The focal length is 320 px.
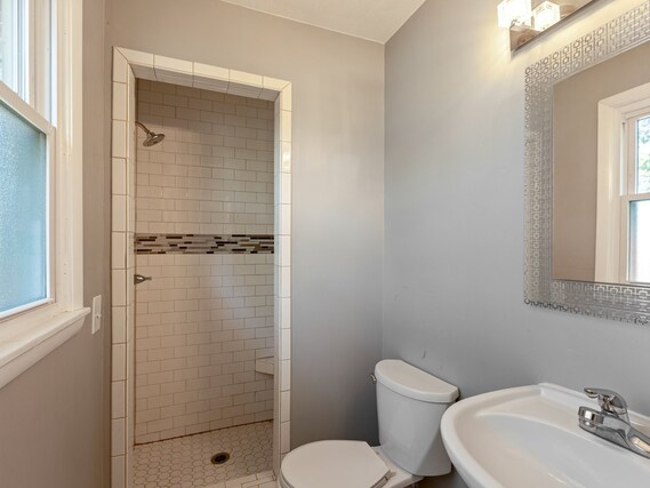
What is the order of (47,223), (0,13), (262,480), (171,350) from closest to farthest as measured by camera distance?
(0,13), (47,223), (262,480), (171,350)

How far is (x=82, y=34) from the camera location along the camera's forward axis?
0.94 m

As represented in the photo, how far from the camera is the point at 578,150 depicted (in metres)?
0.90

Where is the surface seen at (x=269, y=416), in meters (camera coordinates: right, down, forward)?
(-0.43, 1.32, 2.45)

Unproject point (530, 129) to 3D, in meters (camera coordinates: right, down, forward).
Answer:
(0.66, -0.36, 1.01)

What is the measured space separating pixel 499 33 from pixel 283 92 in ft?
3.16

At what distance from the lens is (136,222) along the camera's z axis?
2122 mm

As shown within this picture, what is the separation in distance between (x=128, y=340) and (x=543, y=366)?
5.16ft

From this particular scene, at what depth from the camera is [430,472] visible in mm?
1248

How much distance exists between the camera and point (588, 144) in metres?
0.87

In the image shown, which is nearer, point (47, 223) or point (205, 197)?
point (47, 223)

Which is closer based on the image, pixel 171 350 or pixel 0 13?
pixel 0 13

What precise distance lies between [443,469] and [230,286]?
170cm

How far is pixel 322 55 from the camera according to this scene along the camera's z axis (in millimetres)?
1713

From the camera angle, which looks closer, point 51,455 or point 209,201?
point 51,455

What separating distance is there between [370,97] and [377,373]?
146cm

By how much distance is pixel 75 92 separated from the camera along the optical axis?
0.89 metres

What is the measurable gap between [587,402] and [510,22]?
46.1 inches

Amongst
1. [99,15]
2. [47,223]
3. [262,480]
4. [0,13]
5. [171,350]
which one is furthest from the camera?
[171,350]

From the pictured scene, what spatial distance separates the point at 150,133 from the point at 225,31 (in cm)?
91

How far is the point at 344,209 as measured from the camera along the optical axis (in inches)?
69.1

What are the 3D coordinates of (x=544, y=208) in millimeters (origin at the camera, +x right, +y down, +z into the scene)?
(674, -108, 974)

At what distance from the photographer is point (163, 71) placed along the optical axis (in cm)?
143
